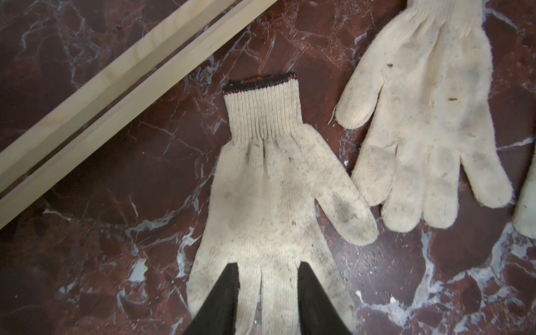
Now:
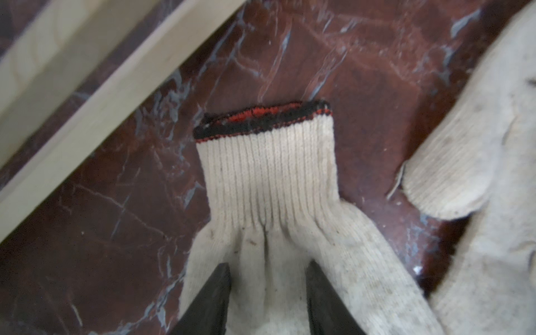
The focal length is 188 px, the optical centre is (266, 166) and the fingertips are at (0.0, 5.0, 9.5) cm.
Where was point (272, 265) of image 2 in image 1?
[267, 158]
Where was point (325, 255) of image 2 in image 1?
[296, 153]
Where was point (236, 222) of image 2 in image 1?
[247, 137]
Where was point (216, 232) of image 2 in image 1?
[236, 143]
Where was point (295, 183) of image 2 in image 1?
[280, 114]
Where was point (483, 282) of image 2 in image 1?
[372, 156]
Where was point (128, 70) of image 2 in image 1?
[191, 50]
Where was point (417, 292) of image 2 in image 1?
[343, 167]
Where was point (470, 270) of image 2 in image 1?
[366, 152]
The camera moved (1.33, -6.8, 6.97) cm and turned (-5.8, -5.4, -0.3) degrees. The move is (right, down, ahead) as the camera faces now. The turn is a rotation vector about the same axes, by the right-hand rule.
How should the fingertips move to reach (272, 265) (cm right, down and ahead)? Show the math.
Match in image 1: (267, 158)
Lens distortion: small
With the camera's turn undone = (267, 158) rotated by (5.8, 5.4, 0.3) degrees = (285, 139)
Disparity in y = 139 - 265 = -126 px
Pixels from centre = 139 - 166 = -27 px
Depth = (focal length * move down - pixels from centre * move ahead) / disparity = (188 * (-6.8) - (-27) * 6.97) / (-126) = (-1278.4 - (-188.19)) / (-126) = -1090.21 / (-126) = 8.7 cm
Right of the camera: about 0.2 cm
Down from the camera: about 4.2 cm
From the fingertips = (right, down, depth) - fingertips = (0.2, 4.2, 8.7) - (0.0, 5.0, 9.5) = (0.2, -0.8, -0.8) cm
Would closing now pinch that exact spot? maybe
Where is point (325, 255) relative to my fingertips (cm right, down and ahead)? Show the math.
Match in image 1: (296, 153)
Lens distortion: small
With the camera's turn undone = (296, 153) rotated by (5.8, 5.4, 0.3) degrees = (315, 133)
Disparity in y = 133 - 255 = -122 px
Pixels from centre = 133 - 166 = -33 px
Depth = (focal length * move down - pixels from centre * move ahead) / disparity = (188 * (-6.8) - (-33) * 6.97) / (-122) = (-1278.4 - (-230.01)) / (-122) = -1048.39 / (-122) = 8.6 cm
Right of the camera: about 2.7 cm
Down from the camera: about 3.8 cm
From the fingertips = (right, down, depth) - fingertips = (2.7, 3.8, 8.6) - (0.0, 5.0, 9.5) = (2.7, -1.2, -0.9) cm
Would closing now pinch that exact spot? maybe
